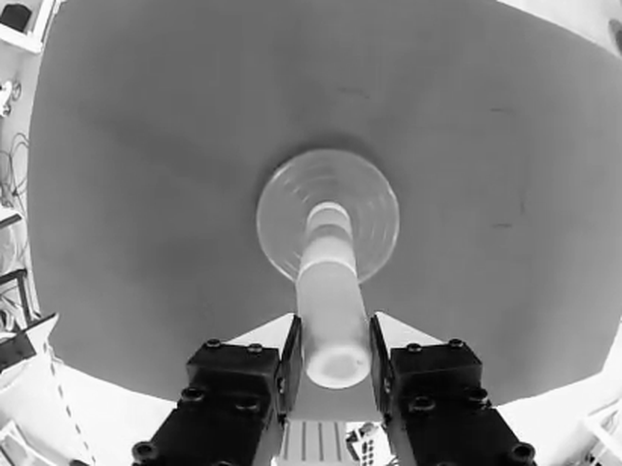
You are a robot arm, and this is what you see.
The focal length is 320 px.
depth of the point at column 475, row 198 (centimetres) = 38.4
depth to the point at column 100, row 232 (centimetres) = 39.8
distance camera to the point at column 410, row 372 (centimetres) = 7.8
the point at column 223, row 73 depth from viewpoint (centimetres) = 35.6
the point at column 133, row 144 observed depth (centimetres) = 37.4
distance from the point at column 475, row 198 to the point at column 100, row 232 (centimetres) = 53.1
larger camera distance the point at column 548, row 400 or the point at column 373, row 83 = point at column 548, row 400
